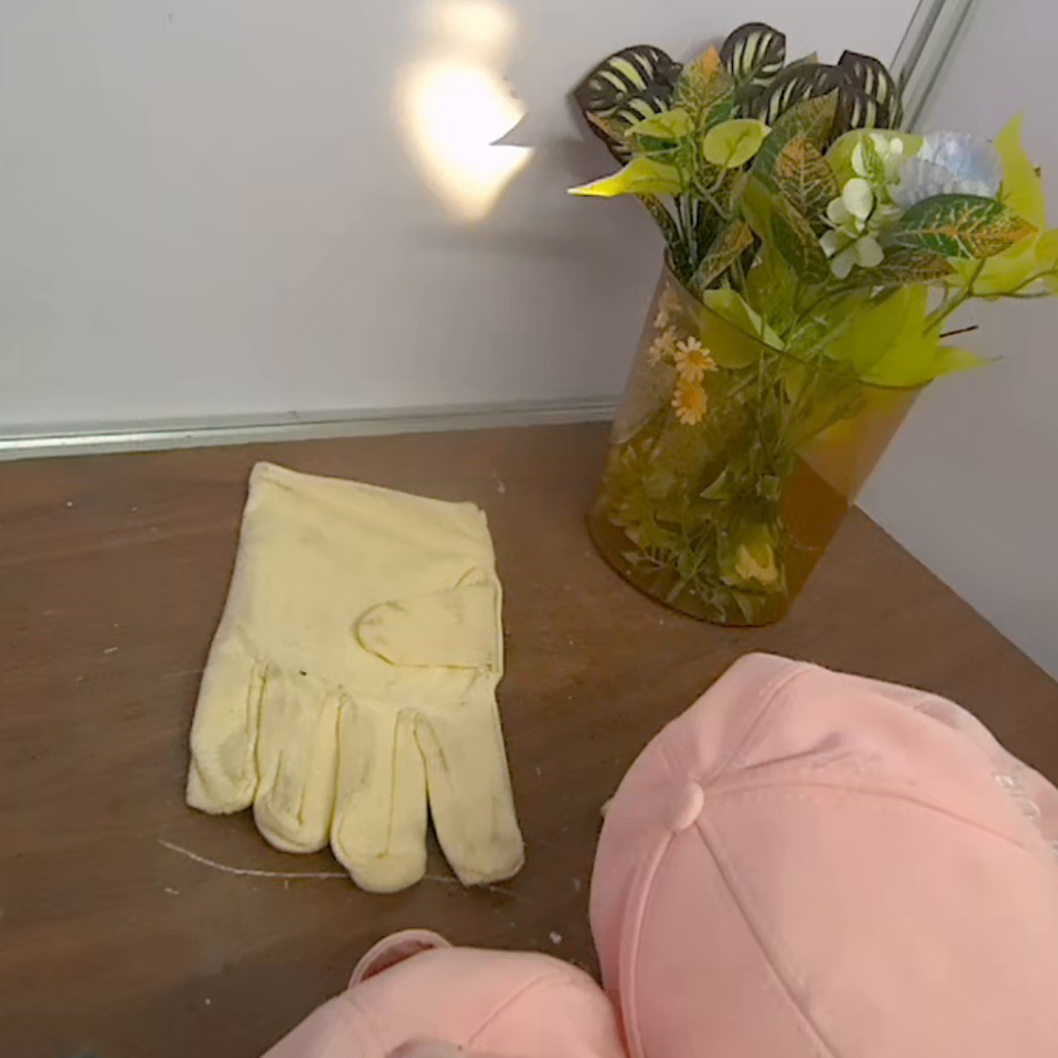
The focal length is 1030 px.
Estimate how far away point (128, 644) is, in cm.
44.5
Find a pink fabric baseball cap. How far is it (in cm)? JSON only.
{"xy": [878, 1003], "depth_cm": 26.3}
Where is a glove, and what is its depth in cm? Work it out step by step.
Location: (349, 737)
Opposite edges: (211, 655), (498, 712)
Apparent size = √((498 − 211)² + (712 − 655)²) = 293 px
True size ≈ 12.7 cm
Depth = focal length × true size ÷ apparent size = 1030 × 12.7 ÷ 293 = 44.6 cm
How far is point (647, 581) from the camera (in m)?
0.606
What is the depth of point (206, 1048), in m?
0.328
